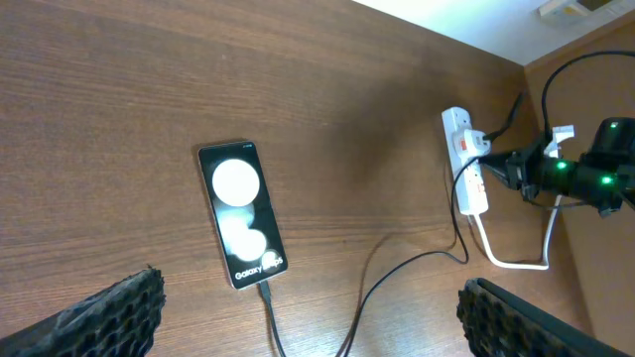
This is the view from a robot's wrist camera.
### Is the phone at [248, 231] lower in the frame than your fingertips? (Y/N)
N

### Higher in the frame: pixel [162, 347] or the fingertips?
the fingertips

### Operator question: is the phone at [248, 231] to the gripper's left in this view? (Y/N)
Y

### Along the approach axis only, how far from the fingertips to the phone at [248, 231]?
~9.5 inches

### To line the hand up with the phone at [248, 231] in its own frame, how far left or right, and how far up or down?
3.2 inches to the left and 5.8 inches down

